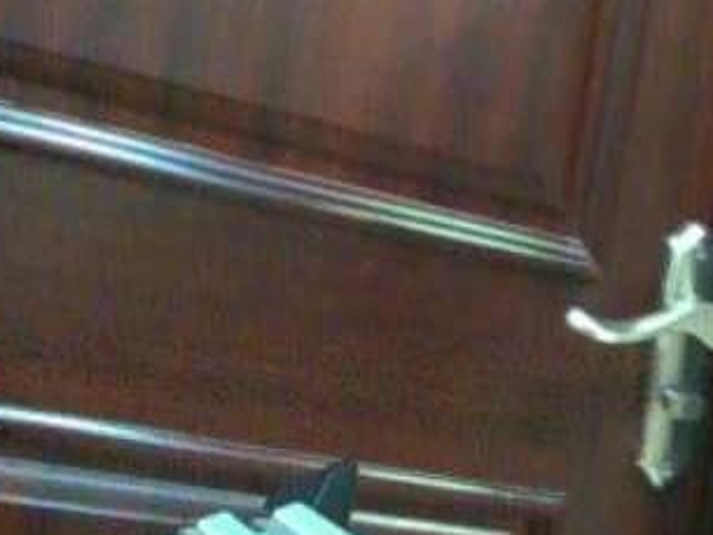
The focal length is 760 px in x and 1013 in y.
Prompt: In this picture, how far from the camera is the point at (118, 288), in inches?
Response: The camera is 21.0 inches from the point at (118, 288).

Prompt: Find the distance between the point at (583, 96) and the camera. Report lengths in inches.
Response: Roughly 20.5 inches.

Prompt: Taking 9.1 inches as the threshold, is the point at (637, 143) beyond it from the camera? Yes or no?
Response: yes

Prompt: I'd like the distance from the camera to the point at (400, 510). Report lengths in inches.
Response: Close to 21.9 inches.

